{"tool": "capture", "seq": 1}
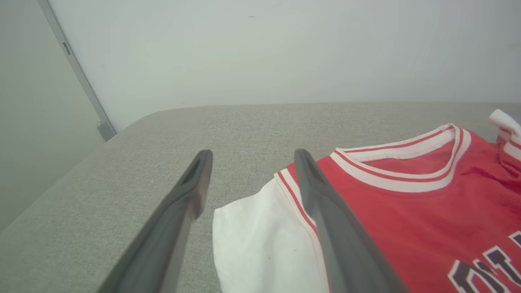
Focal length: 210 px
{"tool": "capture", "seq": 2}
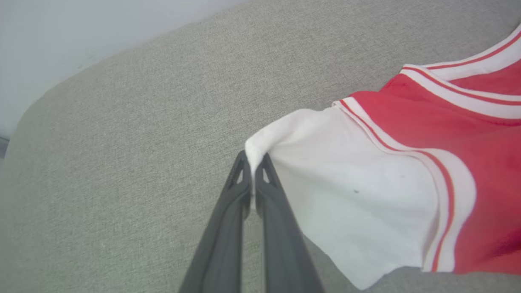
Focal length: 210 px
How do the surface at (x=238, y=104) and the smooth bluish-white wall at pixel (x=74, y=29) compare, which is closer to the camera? the surface at (x=238, y=104)
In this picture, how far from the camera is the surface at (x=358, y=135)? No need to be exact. 154mm
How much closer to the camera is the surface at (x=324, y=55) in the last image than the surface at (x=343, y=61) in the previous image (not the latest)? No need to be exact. 338mm
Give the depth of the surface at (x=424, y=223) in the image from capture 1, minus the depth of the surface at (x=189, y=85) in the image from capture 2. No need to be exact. -57mm
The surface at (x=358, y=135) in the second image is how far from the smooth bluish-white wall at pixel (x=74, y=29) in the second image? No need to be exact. 562mm
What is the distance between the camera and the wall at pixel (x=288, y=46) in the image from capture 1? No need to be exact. 550mm
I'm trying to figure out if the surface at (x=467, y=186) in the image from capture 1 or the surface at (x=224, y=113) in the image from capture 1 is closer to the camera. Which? the surface at (x=467, y=186) in the image from capture 1
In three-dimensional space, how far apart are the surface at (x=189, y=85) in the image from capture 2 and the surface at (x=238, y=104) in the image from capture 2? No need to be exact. 69mm
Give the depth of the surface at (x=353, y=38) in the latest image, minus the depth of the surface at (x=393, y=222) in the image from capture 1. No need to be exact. 32mm
